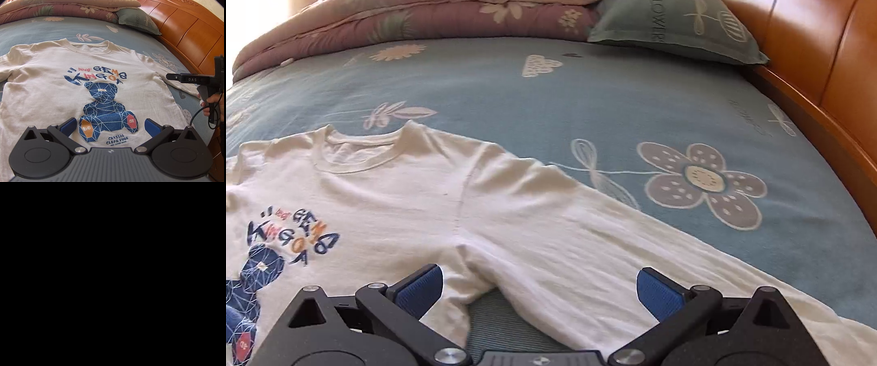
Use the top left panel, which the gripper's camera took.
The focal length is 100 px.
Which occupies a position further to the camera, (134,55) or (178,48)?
(178,48)

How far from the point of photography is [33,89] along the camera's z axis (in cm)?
15.2

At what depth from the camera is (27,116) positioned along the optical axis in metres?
0.12

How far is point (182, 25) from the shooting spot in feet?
1.95

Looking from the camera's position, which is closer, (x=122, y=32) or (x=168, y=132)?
(x=168, y=132)

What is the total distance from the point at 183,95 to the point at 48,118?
1.351 ft

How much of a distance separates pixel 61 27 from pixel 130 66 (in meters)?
0.39

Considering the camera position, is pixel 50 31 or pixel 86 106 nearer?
pixel 86 106

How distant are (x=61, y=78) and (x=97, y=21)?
0.67 meters

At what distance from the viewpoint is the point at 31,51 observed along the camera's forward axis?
0.704ft

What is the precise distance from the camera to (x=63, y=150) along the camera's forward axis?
5.6 cm

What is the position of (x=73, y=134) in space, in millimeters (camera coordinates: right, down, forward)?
(-53, 56, 134)

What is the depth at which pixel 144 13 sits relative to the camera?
28.44 inches

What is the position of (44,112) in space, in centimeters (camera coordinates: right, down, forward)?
(-10.4, 2.7, 13.8)

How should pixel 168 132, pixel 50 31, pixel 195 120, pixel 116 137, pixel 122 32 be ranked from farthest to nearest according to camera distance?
1. pixel 122 32
2. pixel 50 31
3. pixel 195 120
4. pixel 116 137
5. pixel 168 132

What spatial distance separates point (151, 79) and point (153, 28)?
0.77 metres

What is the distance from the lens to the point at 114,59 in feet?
0.98

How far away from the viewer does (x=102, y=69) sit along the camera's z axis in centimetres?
25.1

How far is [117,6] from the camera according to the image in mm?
672

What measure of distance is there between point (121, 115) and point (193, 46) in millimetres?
838

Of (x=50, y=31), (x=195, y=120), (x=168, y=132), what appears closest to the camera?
(x=168, y=132)

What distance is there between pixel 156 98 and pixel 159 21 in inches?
39.16

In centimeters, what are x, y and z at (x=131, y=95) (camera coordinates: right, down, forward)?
(4.5, 0.2, 22.5)
